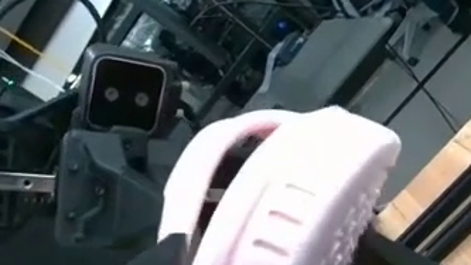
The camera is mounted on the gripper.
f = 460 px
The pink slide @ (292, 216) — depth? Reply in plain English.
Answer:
The pink slide @ (292, 216) lies at roughly 8.1 cm from the camera.
